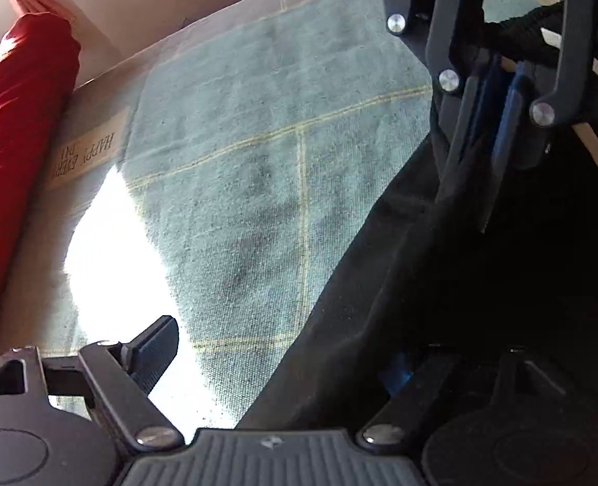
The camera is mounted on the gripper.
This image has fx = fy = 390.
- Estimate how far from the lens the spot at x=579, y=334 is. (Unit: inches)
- 5.5 inches
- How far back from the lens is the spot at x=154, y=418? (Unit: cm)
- 6.7 centimeters
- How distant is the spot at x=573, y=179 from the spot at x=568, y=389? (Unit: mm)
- 140 millimeters
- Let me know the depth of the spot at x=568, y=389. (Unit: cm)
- 7.0 centimeters
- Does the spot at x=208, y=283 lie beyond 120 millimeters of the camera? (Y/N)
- Y
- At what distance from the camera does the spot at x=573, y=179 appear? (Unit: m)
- 0.164 meters
